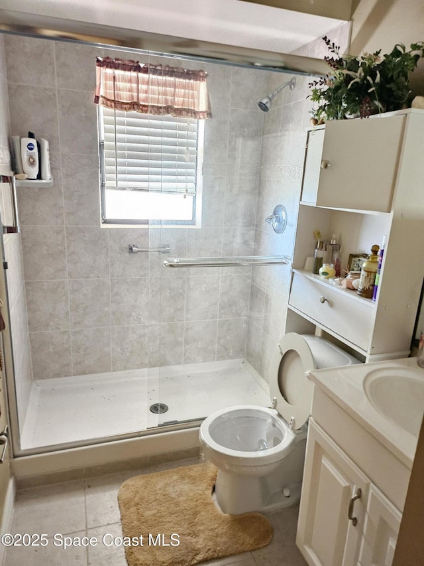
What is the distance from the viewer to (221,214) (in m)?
2.38

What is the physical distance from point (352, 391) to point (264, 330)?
1.33 meters

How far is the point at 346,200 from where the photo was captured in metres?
1.58

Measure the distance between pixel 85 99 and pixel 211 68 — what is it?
0.82m

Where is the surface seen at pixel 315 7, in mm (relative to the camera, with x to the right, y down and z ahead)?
(480, -1282, 1826)

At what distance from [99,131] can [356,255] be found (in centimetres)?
174

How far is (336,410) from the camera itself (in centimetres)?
128

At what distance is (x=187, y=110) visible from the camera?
2.20 metres

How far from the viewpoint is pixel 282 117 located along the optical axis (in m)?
2.25

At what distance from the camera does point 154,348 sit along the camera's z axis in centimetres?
283

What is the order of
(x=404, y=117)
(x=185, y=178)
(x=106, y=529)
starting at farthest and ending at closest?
(x=185, y=178) > (x=106, y=529) > (x=404, y=117)

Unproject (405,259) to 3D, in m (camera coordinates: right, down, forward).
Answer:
(0.73, -0.09, 1.48)

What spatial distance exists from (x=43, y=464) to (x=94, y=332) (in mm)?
968

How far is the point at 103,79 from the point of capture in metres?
2.36

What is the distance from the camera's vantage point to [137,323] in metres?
2.83

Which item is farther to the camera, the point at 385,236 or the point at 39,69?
the point at 39,69

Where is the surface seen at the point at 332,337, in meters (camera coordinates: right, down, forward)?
(0.63, 0.28, 2.04)

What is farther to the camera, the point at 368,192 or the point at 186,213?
the point at 186,213

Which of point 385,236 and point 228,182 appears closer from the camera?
point 385,236

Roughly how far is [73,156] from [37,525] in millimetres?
2007

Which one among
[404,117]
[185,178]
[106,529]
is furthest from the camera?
[185,178]

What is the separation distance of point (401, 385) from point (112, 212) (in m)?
2.02

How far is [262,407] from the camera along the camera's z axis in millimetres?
2047
